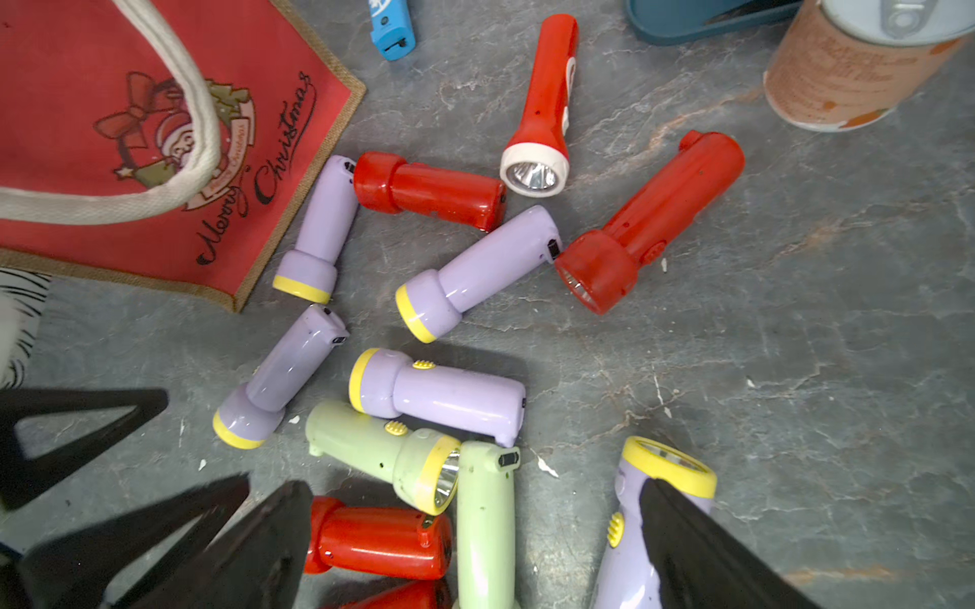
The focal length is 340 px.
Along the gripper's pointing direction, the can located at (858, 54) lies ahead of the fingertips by 14.2 cm.
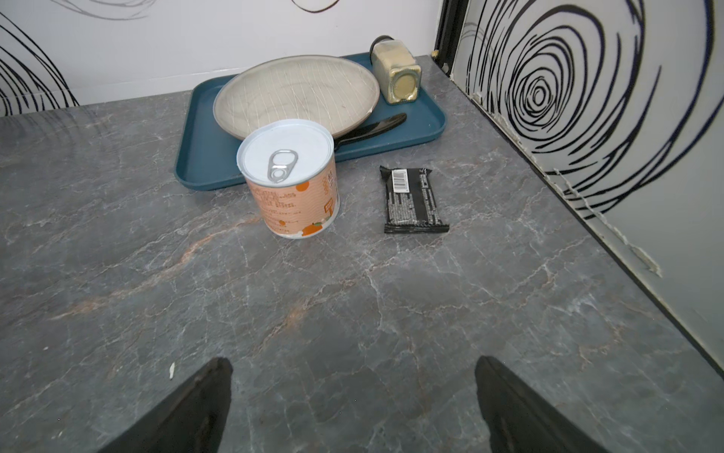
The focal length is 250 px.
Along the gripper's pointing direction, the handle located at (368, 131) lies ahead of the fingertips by 24.9 cm.
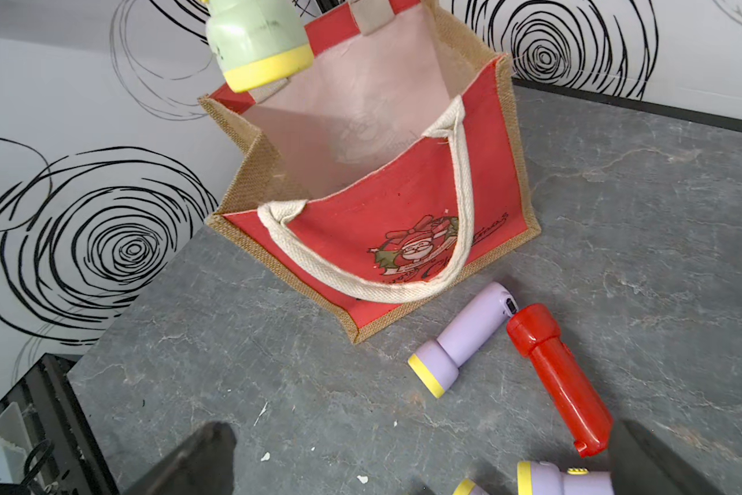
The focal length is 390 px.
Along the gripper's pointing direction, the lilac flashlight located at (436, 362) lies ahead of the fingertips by 21.3 cm.
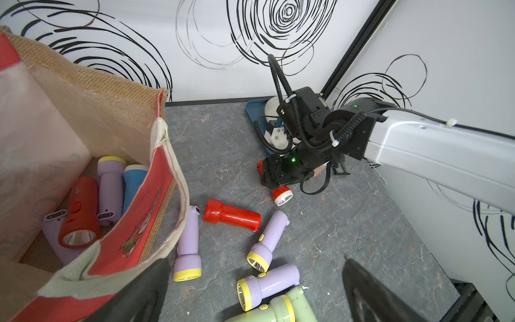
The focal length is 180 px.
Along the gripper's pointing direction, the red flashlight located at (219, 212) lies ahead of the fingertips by 22.0 cm.
